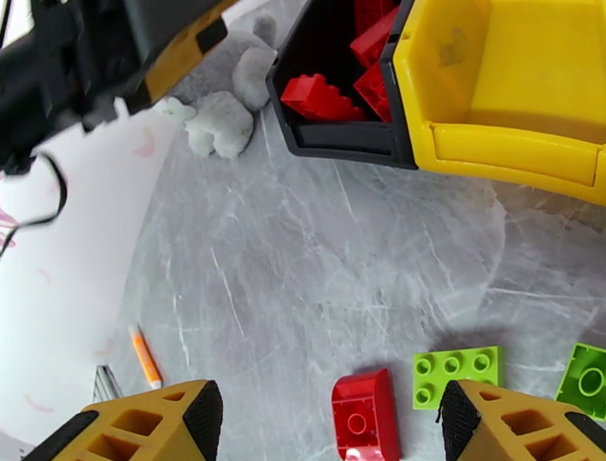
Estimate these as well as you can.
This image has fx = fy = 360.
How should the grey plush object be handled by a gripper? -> It should be grasped gently, as it is soft and deforms easily under pressure.
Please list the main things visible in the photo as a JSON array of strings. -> ["yellow bin", "black bin", "red toy bricks", "green toy bricks", "grey plush toy", "orange pen-like object", "grey marbled surface"]
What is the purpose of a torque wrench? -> A torque wrench is used to tighten a fastener to a specified torque.
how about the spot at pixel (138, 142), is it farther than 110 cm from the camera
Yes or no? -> no
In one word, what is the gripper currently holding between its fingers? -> Nothing
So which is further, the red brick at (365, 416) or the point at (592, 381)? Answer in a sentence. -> The red brick is deeper.
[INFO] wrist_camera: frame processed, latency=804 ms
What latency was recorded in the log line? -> 804 ms
